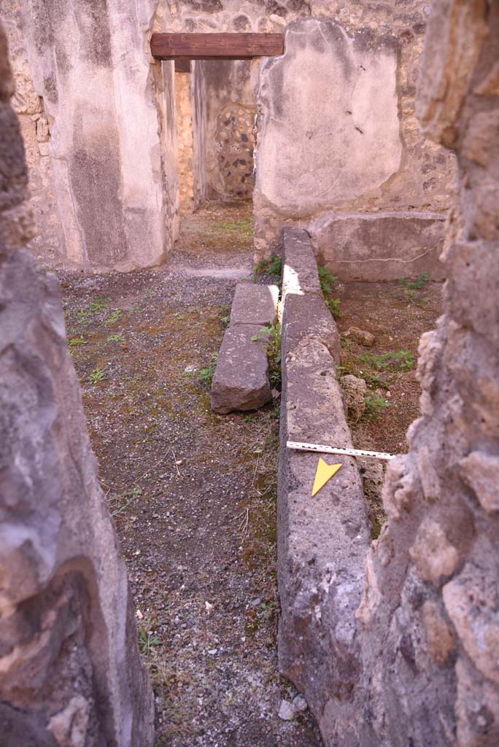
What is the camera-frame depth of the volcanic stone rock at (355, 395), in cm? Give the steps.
Opposite edges: (347, 374), (357, 421)
Actual size across the line of sight: about 29.8 cm
Apparent size = sqrt((357 - 347)^2 + (421 - 374)^2) = 48 px
Focal length: about 530 px
Distance from the camera = focal length * actual size / apparent size = 530 * 29.8 / 48 = 329.0 cm
